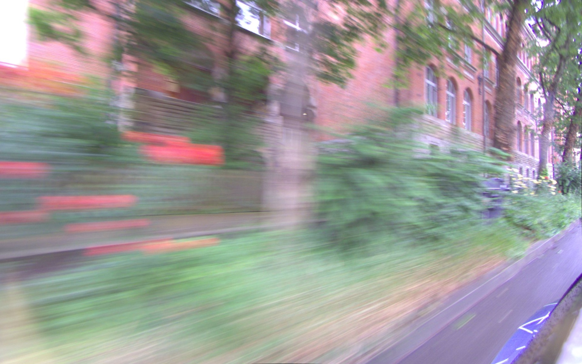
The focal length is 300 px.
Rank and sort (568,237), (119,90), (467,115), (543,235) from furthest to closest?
(467,115) > (568,237) > (543,235) > (119,90)

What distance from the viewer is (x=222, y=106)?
8015 mm

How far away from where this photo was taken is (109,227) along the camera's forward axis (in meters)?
5.51

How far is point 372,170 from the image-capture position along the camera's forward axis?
4.01 m

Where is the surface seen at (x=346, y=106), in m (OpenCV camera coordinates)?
(0.90, -1.05, 4.54)

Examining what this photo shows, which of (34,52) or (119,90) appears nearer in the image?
(34,52)

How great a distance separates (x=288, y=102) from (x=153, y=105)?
11.8 m

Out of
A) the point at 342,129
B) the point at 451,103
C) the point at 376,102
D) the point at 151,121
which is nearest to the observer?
the point at 376,102

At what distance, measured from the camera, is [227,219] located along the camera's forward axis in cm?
706

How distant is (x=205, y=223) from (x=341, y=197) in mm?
3800

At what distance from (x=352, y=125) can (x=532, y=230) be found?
6478 millimetres

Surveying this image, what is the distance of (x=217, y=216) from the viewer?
6881 mm

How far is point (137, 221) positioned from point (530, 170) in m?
37.5

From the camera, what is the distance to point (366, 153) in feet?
14.6

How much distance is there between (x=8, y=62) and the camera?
5.11 feet

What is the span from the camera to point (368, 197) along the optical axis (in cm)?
393

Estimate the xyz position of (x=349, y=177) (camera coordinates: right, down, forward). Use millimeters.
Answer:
(862, -15, 4132)

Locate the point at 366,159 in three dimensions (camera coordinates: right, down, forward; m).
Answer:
(1.24, -0.29, 4.72)

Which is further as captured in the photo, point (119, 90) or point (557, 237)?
point (557, 237)

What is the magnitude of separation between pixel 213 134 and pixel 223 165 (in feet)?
4.29

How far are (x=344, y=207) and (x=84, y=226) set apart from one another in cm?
449

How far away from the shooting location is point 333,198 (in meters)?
4.17

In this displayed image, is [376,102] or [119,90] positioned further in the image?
[119,90]
